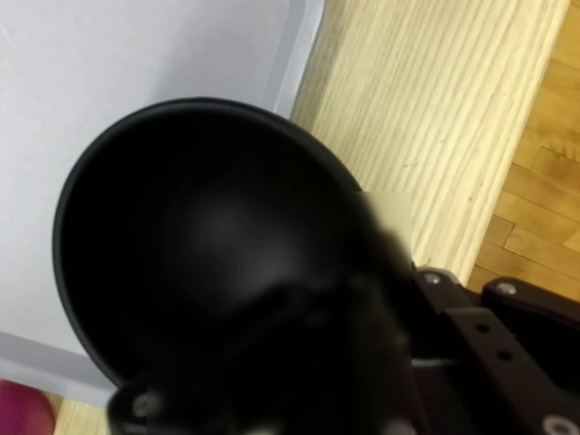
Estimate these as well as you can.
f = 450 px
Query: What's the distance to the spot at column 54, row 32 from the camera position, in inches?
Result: The spot at column 54, row 32 sits about 10.1 inches away.
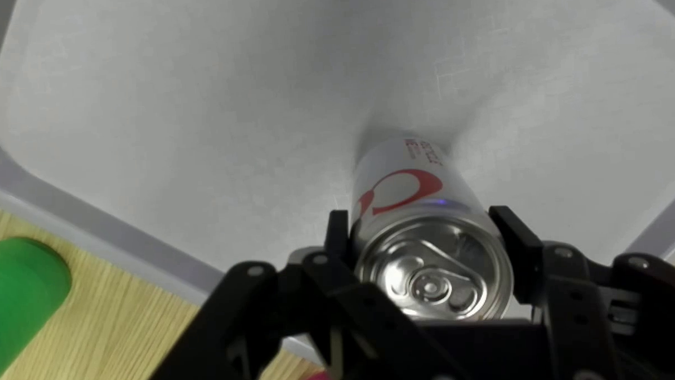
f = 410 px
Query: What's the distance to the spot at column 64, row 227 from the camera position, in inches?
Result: The spot at column 64, row 227 sits about 9.7 inches away.
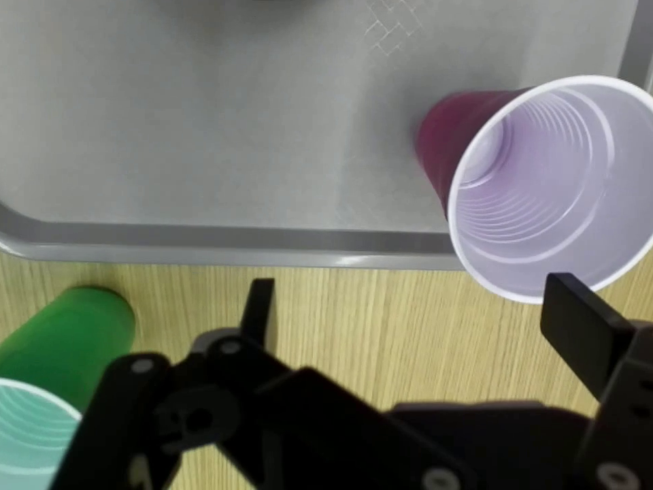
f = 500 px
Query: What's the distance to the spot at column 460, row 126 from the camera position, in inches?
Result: The spot at column 460, row 126 sits about 8.5 inches away.
